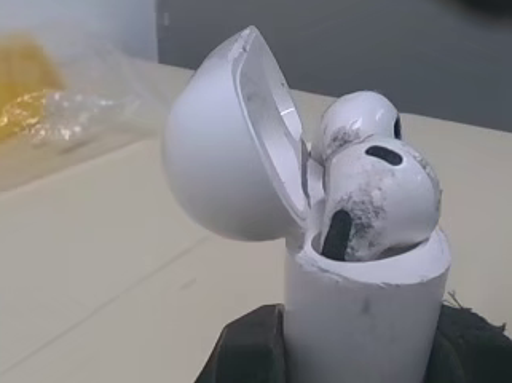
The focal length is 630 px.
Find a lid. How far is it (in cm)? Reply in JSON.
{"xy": [232, 136], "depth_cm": 6.6}
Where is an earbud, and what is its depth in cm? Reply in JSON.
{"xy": [382, 211], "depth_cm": 7.1}
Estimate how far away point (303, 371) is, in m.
0.08
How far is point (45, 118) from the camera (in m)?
0.49
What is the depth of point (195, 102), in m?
0.07
